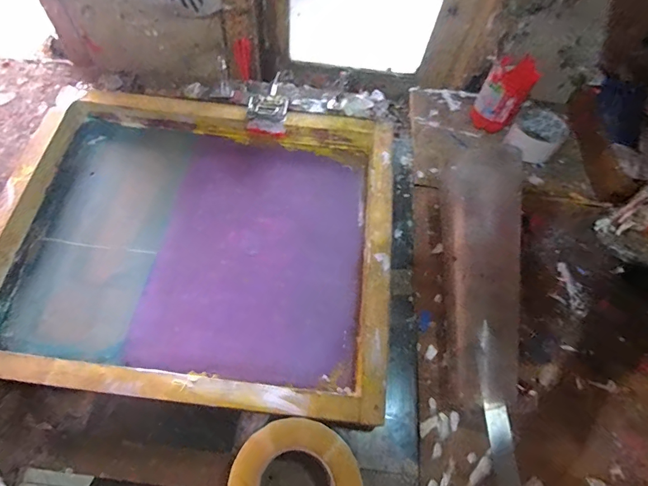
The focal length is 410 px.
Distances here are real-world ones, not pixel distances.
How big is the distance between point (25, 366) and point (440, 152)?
0.665 m

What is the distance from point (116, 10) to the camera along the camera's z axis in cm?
71.1

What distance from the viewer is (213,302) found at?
55.5cm

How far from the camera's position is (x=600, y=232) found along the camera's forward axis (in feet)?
2.120

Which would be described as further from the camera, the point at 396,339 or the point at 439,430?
the point at 396,339

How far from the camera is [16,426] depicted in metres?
0.469

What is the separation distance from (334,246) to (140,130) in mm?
383

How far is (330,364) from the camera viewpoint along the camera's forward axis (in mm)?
536

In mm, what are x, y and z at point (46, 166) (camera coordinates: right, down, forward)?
(-418, -115, 590)

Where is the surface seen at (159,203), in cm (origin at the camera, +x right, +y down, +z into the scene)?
(-25.3, -6.1, 61.1)

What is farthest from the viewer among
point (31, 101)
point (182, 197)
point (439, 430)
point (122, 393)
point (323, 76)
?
point (323, 76)

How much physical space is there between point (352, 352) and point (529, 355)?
23.6 cm

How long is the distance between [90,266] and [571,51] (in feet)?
2.813

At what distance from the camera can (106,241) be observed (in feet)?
1.887

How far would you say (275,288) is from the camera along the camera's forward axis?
572mm

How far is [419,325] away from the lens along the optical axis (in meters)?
0.569

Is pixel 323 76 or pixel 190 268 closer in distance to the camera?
pixel 190 268

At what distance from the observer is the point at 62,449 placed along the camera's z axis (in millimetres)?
462

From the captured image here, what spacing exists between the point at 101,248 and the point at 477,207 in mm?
533

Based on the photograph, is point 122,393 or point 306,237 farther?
point 306,237

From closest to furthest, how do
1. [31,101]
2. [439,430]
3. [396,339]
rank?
[439,430], [396,339], [31,101]

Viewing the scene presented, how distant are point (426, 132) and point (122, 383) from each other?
0.605 m

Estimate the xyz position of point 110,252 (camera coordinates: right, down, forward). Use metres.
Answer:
(-0.306, 0.014, 0.568)
